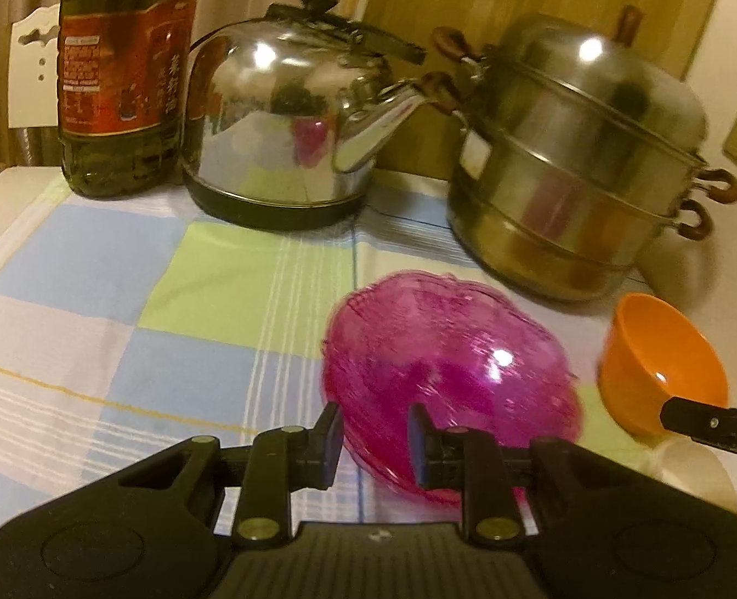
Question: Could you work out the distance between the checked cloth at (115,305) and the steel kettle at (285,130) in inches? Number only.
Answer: 8.5

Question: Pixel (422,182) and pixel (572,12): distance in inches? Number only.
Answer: 13.7

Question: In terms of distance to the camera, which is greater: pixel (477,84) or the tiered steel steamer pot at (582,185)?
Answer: pixel (477,84)

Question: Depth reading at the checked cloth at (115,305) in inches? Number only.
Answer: 11.5

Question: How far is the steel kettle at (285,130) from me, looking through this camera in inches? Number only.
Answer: 13.9

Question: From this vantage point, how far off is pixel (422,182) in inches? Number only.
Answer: 22.6

